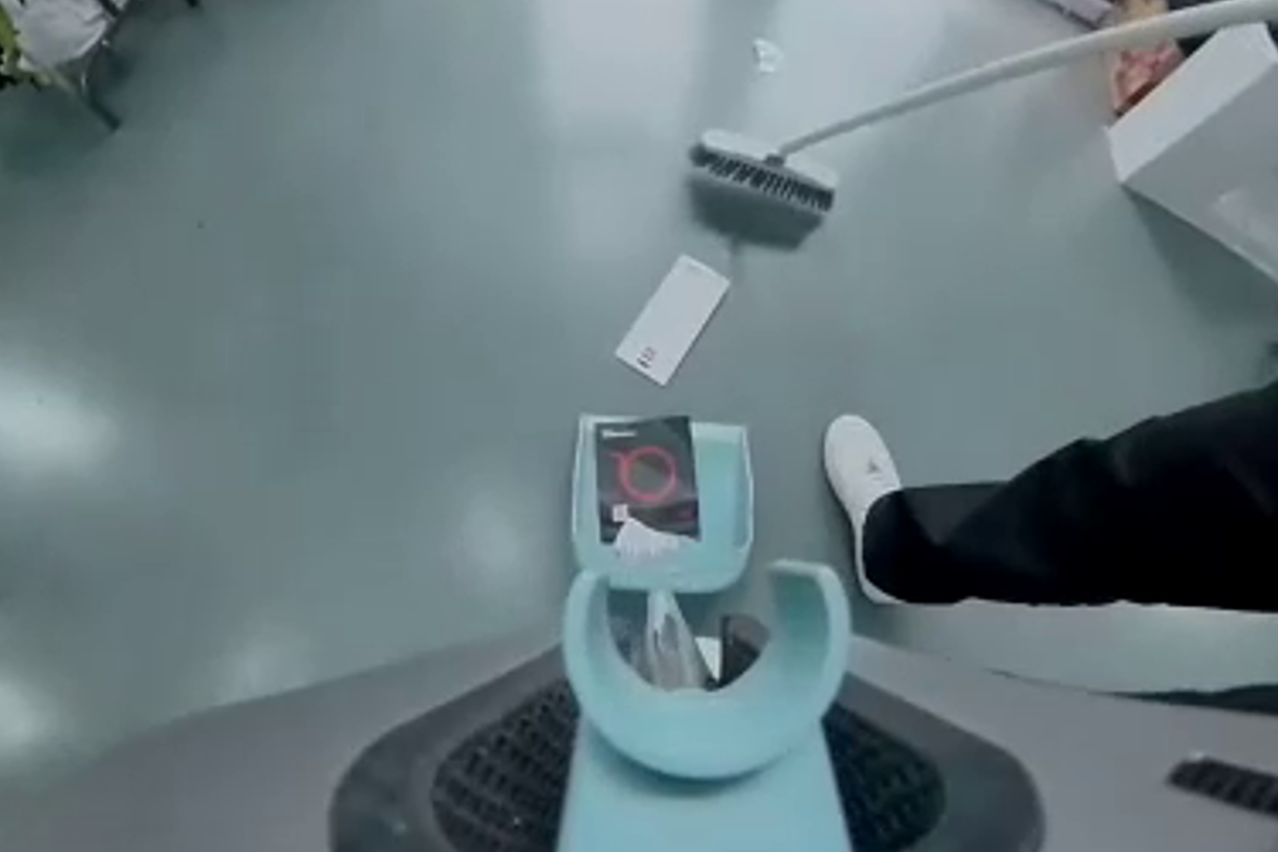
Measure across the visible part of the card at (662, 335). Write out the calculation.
Physical span ~ 21.3 cm
Endpoints: (637, 373), (707, 268)
Span in pixels = sqrt((707 - 637)**2 + (373 - 268)**2) = 126 px
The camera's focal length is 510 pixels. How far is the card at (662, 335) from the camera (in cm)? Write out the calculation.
Depth = focal length * physical span / span in pixels = 510 * 21.3 / 126 = 86.2 cm
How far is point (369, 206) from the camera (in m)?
0.81
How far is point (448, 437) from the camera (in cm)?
73.4
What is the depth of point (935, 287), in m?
0.90
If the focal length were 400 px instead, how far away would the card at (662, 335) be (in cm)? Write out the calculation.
Depth = focal length * physical span / span in pixels = 400 * 21.3 / 126 = 67.6 cm
